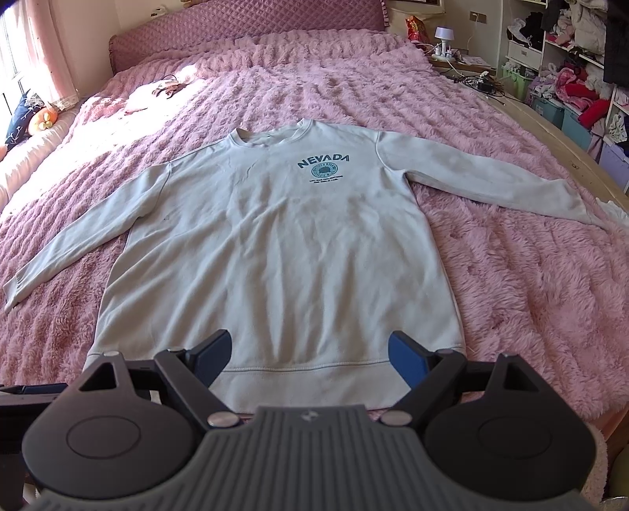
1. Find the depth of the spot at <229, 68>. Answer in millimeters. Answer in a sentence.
The distance from the camera to the spot at <229, 68> is 1348 mm.
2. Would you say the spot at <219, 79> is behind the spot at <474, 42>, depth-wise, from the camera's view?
no
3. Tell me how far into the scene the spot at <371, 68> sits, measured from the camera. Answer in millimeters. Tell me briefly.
The spot at <371, 68> is at a depth of 1097 mm.
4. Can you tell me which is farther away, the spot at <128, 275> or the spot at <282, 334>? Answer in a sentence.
Of the spot at <128, 275> and the spot at <282, 334>, the one farther from the camera is the spot at <128, 275>.
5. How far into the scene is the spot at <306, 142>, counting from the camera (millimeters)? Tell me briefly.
The depth at the spot at <306, 142> is 596 mm.
